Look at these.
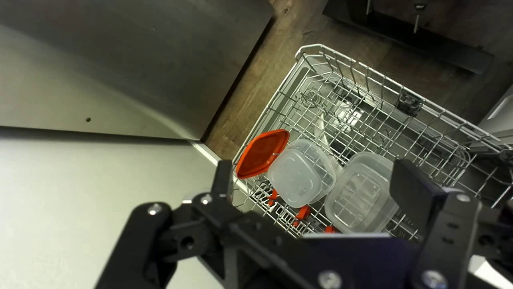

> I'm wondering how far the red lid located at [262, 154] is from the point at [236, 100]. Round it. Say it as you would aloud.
Seventy-nine centimetres
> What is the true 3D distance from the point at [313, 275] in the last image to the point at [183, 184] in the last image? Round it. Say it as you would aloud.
One hundred six centimetres
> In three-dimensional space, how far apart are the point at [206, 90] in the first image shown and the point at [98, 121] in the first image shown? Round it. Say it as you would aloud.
Fifty-one centimetres
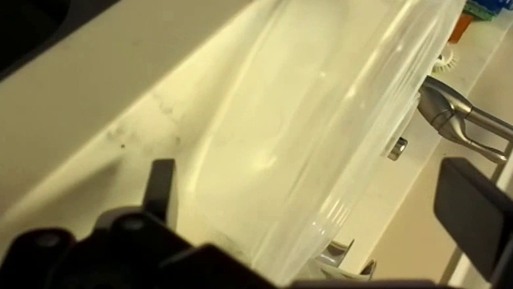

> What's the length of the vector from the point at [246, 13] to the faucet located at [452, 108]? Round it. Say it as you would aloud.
Seventy-seven centimetres
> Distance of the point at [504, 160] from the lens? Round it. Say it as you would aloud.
Ninety-six centimetres
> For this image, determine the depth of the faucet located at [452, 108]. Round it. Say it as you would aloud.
Eighty-seven centimetres
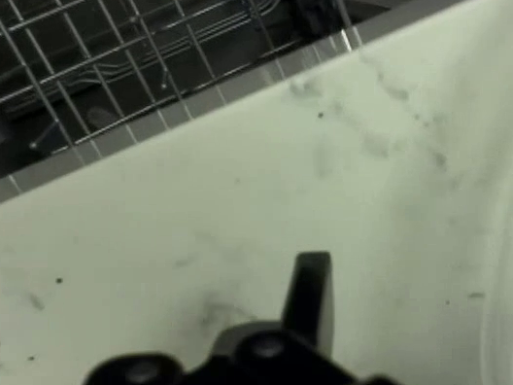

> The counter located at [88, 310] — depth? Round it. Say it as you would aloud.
Twenty-one centimetres
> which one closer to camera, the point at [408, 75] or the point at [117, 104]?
The point at [408, 75]
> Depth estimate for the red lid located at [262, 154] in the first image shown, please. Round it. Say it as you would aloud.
Seventy-nine centimetres
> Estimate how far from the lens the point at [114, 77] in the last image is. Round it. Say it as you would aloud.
Fifty-nine centimetres
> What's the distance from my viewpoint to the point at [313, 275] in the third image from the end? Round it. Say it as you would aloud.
Seven centimetres
